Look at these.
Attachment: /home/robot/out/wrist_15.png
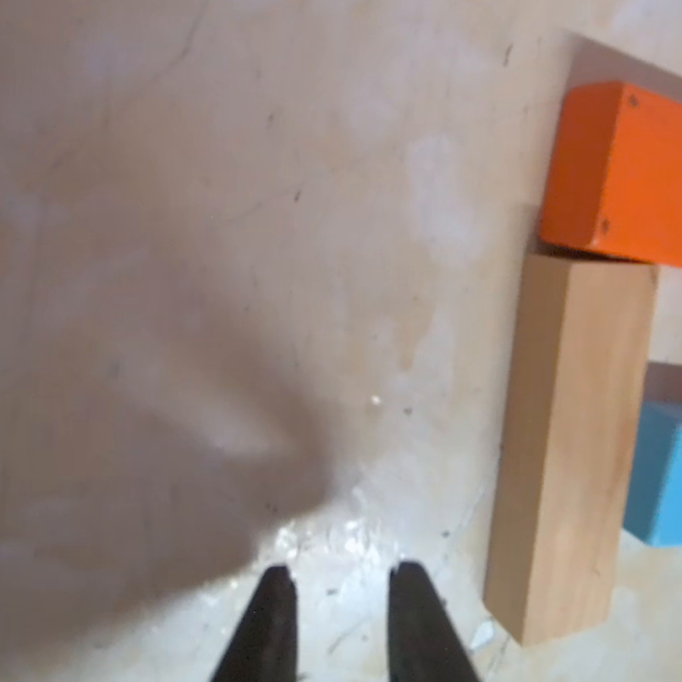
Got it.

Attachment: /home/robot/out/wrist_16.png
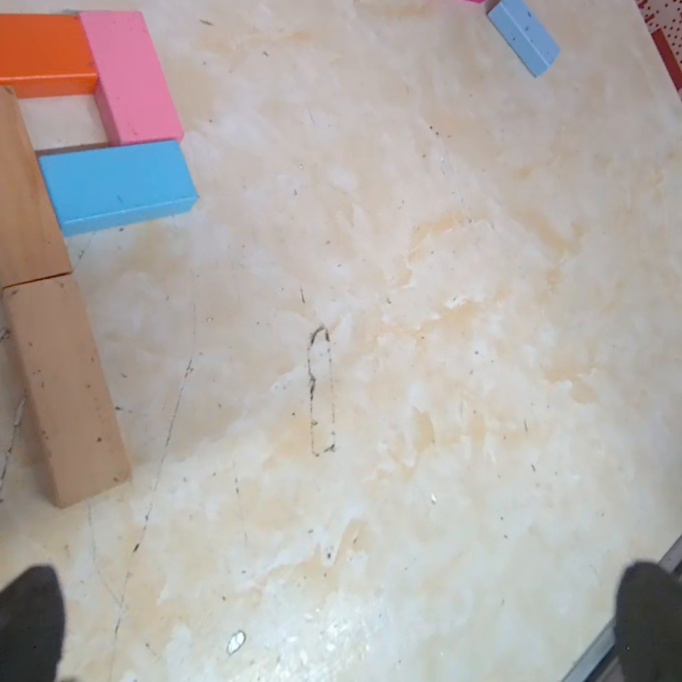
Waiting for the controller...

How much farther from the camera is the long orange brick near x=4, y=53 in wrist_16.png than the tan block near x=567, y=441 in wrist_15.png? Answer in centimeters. 11.3
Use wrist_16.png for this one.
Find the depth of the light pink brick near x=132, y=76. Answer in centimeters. 25.2
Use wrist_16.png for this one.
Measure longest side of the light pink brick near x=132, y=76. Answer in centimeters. 6.1
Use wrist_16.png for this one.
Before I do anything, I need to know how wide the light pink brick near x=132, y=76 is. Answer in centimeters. 3.0
